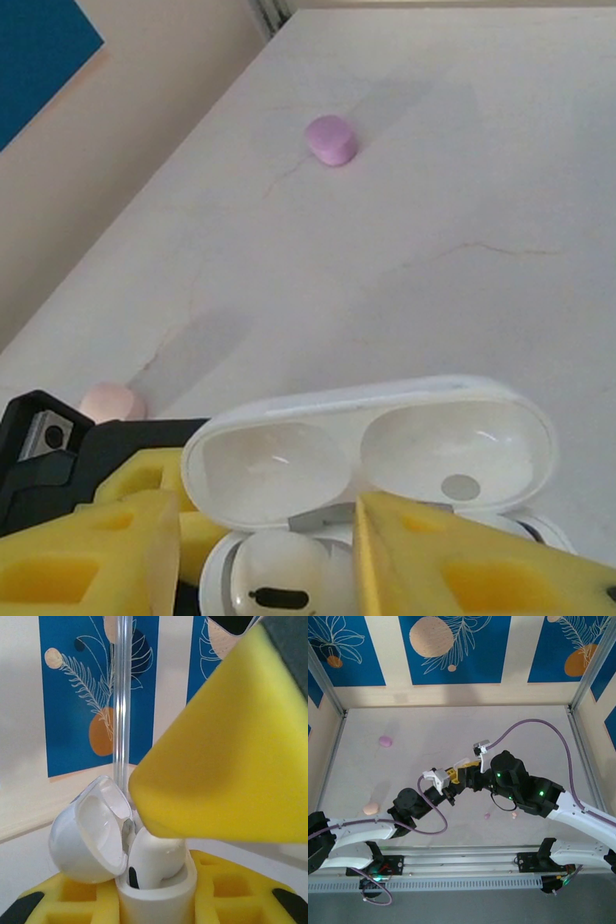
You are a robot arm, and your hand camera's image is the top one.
In a straight line, how far is the white earbud @ (x=282, y=582) from the fingertips?
1.0 cm.
